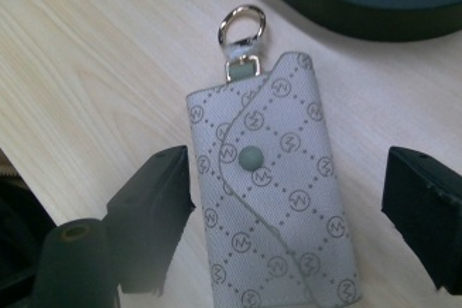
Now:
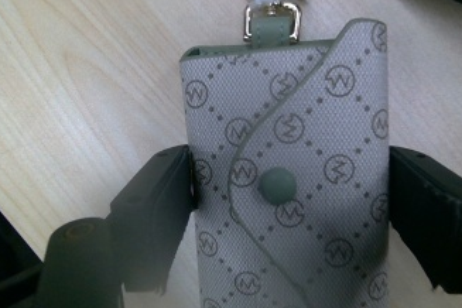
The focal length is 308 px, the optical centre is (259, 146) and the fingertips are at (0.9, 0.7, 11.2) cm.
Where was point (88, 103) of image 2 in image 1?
[127, 142]
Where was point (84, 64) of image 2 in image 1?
[126, 116]
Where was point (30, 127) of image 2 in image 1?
[88, 166]
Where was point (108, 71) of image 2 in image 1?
[141, 118]
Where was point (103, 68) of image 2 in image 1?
[138, 117]
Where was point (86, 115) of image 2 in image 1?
[126, 150]
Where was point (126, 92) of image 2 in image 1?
[153, 130]
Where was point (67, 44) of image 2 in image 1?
[115, 106]
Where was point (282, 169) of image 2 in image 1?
[252, 146]
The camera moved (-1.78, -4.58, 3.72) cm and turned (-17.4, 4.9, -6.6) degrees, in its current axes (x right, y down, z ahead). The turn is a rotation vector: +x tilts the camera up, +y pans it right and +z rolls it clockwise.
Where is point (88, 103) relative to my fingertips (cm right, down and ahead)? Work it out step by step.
Match in image 1: (127, 142)
Lens distortion: small
Corrected for the turn = (127, 142) rotated by (17.4, -4.9, 6.6) degrees = (92, 24)
Disparity in y = 24 - 103 = -79 px
Pixels from centre = 24 - 146 = -122 px
Depth = (focal length * move down - pixels from centre * move ahead) / disparity = (308 * (-4.58) - (-122) * 3.72) / (-79) = (-1410.64 - (-453.84)) / (-79) = -956.8 / (-79) = 12.1 cm
Right of the camera = (x - centre x) * depth / focal length = (88 - 259) * 12.1 / 308 = -6.7 cm
Down from the camera = (y - centre y) * depth / focal length = (103 - 146) * 12.1 / 308 = -1.7 cm
From the fingertips = (right, down, depth) - fingertips = (-6.7, -1.7, 12.1) - (0.9, 0.7, 11.2) = (-7.6, -2.4, 0.9) cm
Between the fingers? no
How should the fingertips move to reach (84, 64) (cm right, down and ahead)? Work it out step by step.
Match in image 1: (126, 116)
Lens distortion: small
Corrected for the turn = (126, 116) rotated by (17.4, -4.9, 6.6) degrees = (90, -8)
Disparity in y = -8 - 64 = -72 px
Pixels from centre = -8 - 146 = -154 px
Depth = (focal length * move down - pixels from centre * move ahead) / disparity = (308 * (-4.58) - (-154) * 3.72) / (-72) = (-1410.64 - (-572.88)) / (-72) = -837.76 / (-72) = 11.6 cm
Right of the camera = (x - centre x) * depth / focal length = (84 - 259) * 11.6 / 308 = -6.6 cm
Down from the camera = (y - centre y) * depth / focal length = (64 - 146) * 11.6 / 308 = -3.1 cm
From the fingertips = (right, down, depth) - fingertips = (-6.6, -3.1, 11.6) - (0.9, 0.7, 11.2) = (-7.5, -3.8, 0.4) cm
Between the fingers? no
